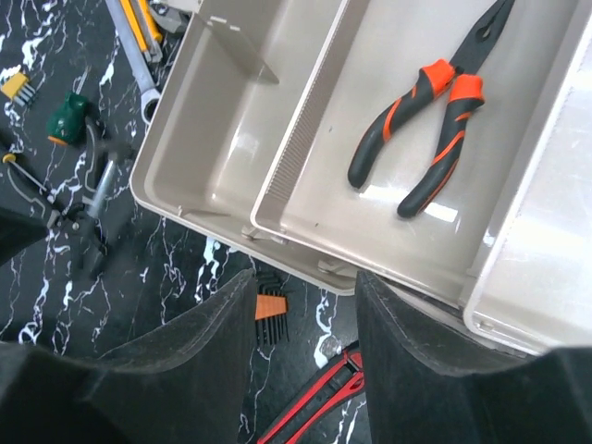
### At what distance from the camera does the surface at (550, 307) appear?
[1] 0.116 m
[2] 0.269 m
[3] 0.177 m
[3] 0.177 m

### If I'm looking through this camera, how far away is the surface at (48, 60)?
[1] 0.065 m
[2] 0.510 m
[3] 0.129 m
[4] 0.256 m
[2] 0.510 m

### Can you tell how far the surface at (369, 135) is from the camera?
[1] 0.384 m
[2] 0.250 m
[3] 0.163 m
[2] 0.250 m

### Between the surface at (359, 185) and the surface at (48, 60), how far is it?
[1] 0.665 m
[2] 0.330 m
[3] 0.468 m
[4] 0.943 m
[3] 0.468 m

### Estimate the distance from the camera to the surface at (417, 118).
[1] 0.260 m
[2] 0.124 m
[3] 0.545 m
[1] 0.260 m

